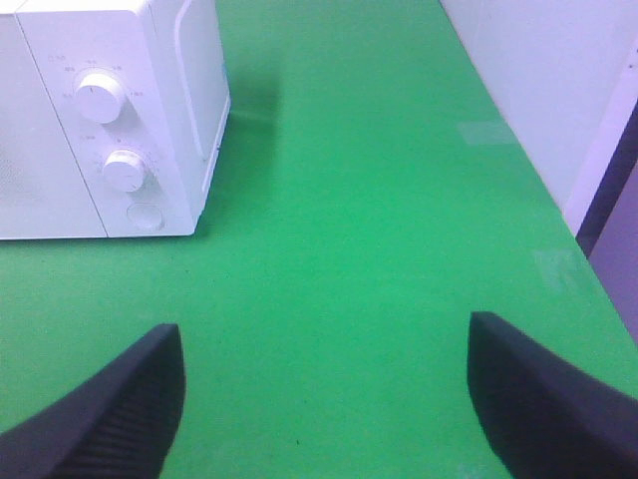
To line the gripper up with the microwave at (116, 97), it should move 15.9 cm to the left and 2.1 cm up.
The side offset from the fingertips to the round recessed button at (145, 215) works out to 17.0 cm to the left.
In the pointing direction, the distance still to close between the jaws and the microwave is 31.9 cm.
